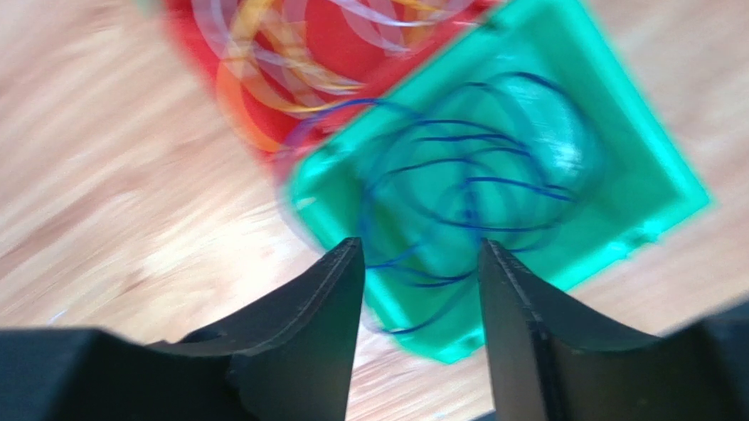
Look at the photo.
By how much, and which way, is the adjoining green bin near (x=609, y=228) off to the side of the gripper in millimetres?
right by 89

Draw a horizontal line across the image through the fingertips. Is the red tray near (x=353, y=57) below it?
no

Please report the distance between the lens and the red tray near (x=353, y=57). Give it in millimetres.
277

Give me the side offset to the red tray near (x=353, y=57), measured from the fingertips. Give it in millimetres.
left by 41

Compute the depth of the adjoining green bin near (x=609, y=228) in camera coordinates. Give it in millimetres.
215

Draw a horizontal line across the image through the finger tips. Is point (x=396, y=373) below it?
yes

